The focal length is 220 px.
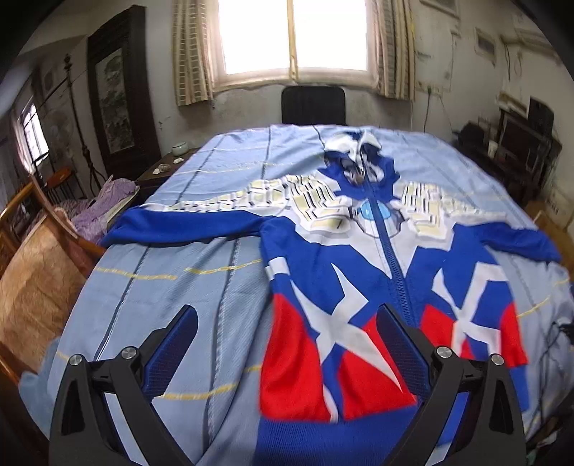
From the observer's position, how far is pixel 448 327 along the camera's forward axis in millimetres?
174

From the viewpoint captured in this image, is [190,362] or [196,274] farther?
[196,274]

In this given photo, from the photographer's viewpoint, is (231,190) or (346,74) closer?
(231,190)

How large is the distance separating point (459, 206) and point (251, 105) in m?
1.454

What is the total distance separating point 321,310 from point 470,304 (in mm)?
195

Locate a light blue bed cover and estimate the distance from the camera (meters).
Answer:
(172, 298), 0.233 meters

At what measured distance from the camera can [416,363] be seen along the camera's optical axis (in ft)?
0.217

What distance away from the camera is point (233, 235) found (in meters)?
0.311

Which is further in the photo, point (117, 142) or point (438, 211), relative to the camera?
point (117, 142)

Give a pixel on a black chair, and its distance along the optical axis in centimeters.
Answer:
(313, 105), 124.6 centimeters

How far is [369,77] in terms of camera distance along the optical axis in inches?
43.64

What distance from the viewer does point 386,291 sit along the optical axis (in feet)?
0.744

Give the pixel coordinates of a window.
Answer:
[292,36]

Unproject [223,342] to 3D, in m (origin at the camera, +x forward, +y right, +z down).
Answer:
(0.196, -0.064, 0.096)

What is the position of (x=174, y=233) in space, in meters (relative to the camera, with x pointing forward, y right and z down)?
(0.311, -0.176, -0.017)

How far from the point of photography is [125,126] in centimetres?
117.9

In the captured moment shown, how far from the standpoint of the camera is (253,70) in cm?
118.4

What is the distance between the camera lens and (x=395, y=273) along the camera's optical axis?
23.9cm

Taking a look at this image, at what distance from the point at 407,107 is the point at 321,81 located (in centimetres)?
63.8

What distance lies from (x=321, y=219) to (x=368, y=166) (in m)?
0.199
